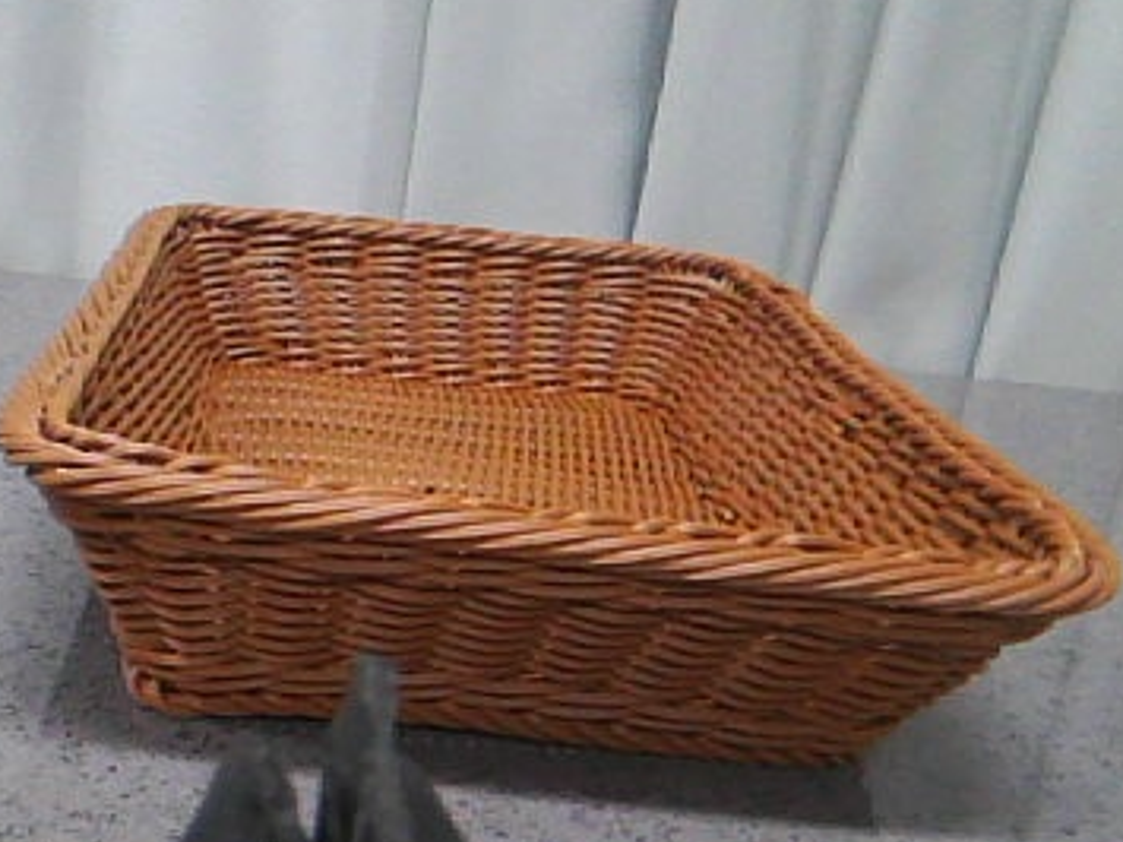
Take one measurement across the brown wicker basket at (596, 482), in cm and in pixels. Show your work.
Real span ≈ 23.6 cm
Edge pixels: (2, 442), (1093, 534)
Span in pixels = √((1093 - 2)² + (534 - 442)²) = 1095 px
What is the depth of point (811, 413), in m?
0.484
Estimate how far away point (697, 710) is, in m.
0.347
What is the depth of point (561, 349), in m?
0.620
